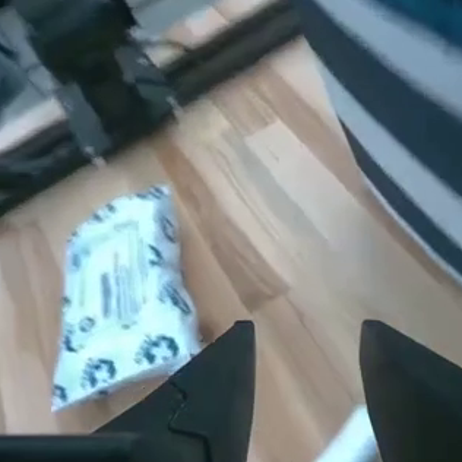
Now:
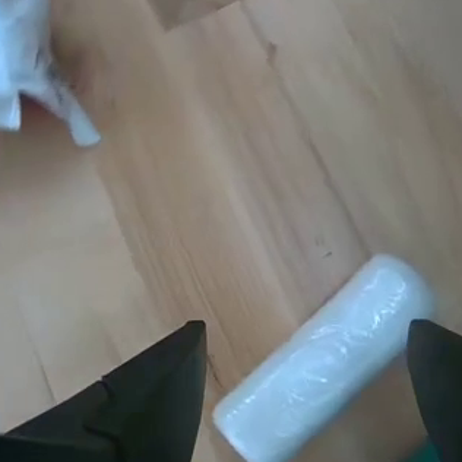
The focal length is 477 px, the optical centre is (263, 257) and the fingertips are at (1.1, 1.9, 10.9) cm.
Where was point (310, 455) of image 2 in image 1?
out of view
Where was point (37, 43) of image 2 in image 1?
[196, 332]
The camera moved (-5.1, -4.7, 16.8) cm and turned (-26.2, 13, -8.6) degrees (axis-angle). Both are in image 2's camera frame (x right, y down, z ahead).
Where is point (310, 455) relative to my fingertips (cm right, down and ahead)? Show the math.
Same point in image 1: out of view, so can't triangulate
Depth ≈ 15.9 cm
Right of the camera = (x − centre x) × depth / focal length = (310 − 263) × 15.9 / 477 = 1.6 cm
Down from the camera = (y − centre y) × depth / focal length = (455 − 257) × 15.9 / 477 = 6.6 cm
From the fingertips = (right, down, depth) − fingertips = (1.6, 6.6, 15.9) − (1.1, 1.9, 10.9) = (0.5, 4.7, 5.0) cm
Between the fingers? no
